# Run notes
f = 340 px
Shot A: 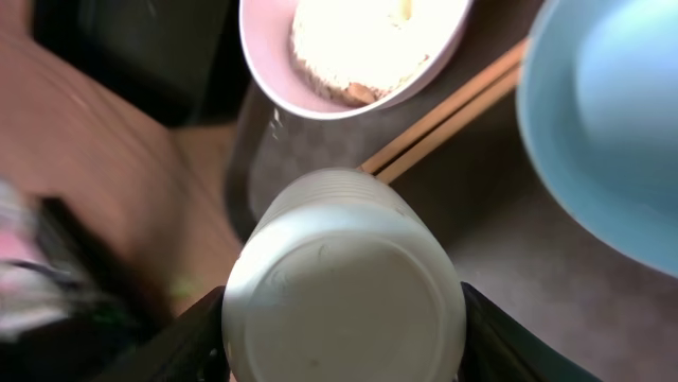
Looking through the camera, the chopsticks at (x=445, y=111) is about 6.9 inches away.
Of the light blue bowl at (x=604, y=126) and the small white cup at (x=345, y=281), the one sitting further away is the light blue bowl.
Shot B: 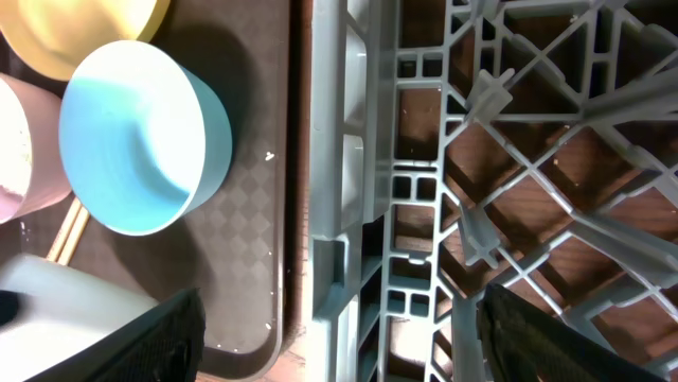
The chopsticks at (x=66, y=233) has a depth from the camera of 12.0 inches.
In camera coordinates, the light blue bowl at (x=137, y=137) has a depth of 10.5 inches.
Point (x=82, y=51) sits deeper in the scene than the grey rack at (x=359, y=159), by 5.0 inches.
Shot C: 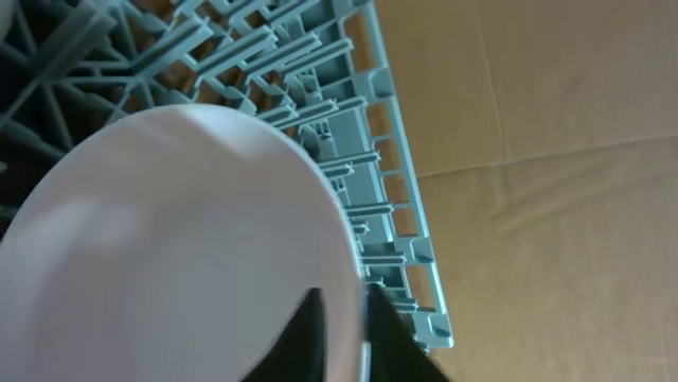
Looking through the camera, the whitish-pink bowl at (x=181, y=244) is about 5.2 inches away.
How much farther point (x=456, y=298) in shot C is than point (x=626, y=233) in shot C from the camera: 5.5 inches.
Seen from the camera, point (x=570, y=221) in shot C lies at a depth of 18.0 inches.
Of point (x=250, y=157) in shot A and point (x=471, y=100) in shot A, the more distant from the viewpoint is point (x=250, y=157) in shot A.
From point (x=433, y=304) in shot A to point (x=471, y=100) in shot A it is 4.9 inches.
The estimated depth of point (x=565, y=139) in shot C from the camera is 17.3 inches.
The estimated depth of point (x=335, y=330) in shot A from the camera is 3.1 inches.
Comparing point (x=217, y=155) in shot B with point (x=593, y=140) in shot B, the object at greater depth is point (x=217, y=155) in shot B.
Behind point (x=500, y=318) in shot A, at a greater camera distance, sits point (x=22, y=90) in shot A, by 14.5 inches.
